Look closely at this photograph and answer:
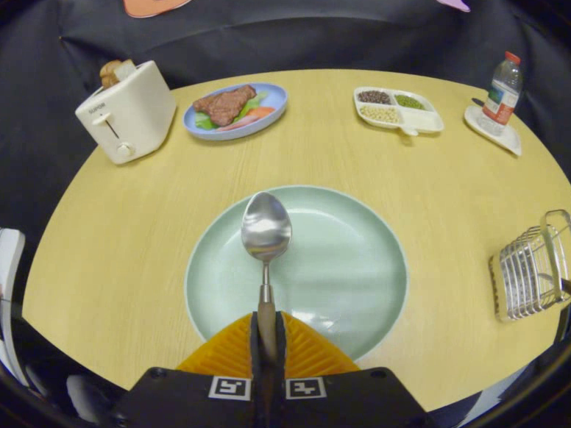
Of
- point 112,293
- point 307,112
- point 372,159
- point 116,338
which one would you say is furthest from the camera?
point 307,112

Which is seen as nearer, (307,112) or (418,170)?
(418,170)

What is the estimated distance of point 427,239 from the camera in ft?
0.751

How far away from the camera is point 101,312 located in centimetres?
19.8

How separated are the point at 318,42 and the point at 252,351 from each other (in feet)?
2.805

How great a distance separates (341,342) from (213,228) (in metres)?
0.173

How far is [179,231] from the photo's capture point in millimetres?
269

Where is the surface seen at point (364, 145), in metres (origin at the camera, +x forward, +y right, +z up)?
(0.333, 0.121, 0.118)

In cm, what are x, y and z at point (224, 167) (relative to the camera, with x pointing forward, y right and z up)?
(33.5, -8.9, 7.9)

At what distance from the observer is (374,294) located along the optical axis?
0.194 meters

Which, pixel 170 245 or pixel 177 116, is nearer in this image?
pixel 170 245

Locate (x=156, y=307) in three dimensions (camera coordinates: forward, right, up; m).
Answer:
(0.206, -0.136, -0.115)

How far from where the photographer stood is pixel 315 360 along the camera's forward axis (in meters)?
0.087

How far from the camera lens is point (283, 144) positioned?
13.92 inches

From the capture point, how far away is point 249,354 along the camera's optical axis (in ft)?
0.300

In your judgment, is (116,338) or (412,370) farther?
(116,338)

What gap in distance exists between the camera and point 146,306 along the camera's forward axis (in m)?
0.207

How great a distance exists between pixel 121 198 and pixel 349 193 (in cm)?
35.1

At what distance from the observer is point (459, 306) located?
17.4 cm

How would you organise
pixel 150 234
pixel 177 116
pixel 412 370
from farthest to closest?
pixel 177 116, pixel 150 234, pixel 412 370

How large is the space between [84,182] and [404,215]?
0.596m

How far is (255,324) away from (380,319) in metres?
0.116

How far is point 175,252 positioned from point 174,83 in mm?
764
